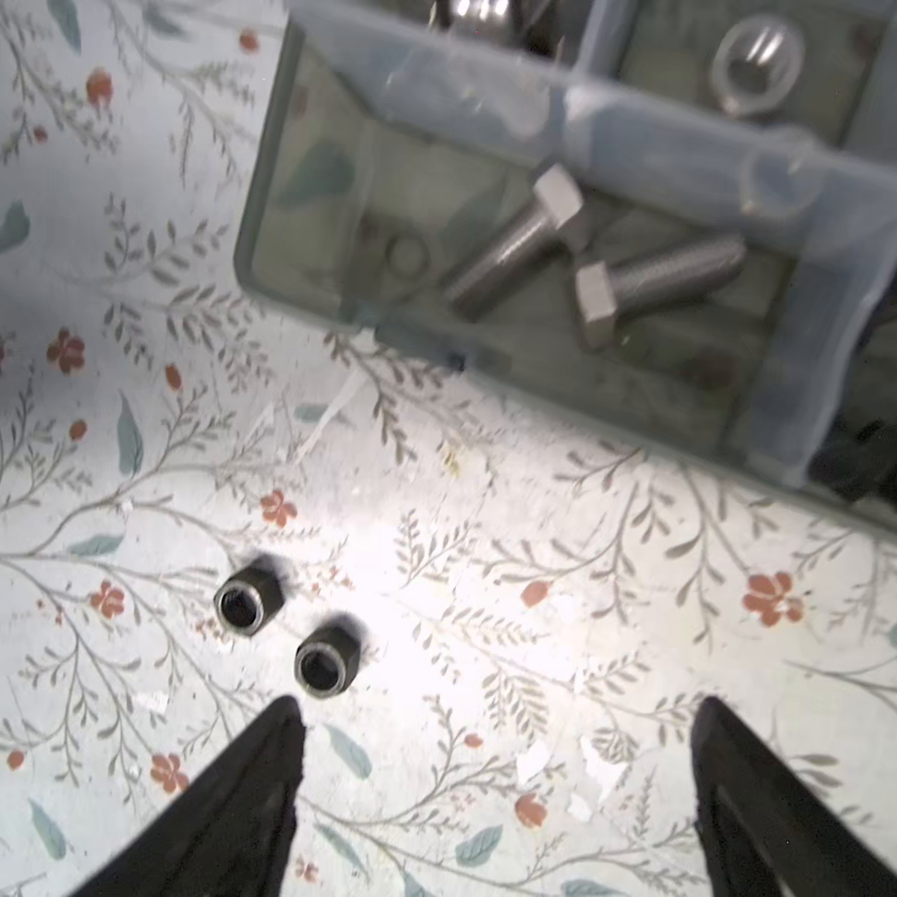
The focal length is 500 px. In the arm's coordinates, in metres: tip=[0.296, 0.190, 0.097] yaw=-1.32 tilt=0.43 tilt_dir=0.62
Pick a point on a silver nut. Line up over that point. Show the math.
Silver nut: at (758, 66)
Where the gripper would land: (532, 569)
Gap right in the image ≈ 0.068 m
Gap up in the image ≈ 0.149 m
Image right, in the arm's axes = (cos(yaw), sin(yaw)) = (cos(-1.32), sin(-1.32)) = (0.248, -0.969)
Image up, in the arm's axes = (-sin(yaw), cos(yaw)) = (0.969, 0.248)
Move = gap right * image right + gap up * image up = 0.068 * (0.248, -0.969) + 0.149 * (0.969, 0.248) = (0.161, -0.029) m
New position = tip + move = (0.296, 0.190) + (0.161, -0.029) = (0.457, 0.161) m
Distance to move = sqrt(0.161^2 + (-0.029)^2) = 0.164 m
Lined up before moving (within 0.02 m)? 0.164 >= 0.02, so no
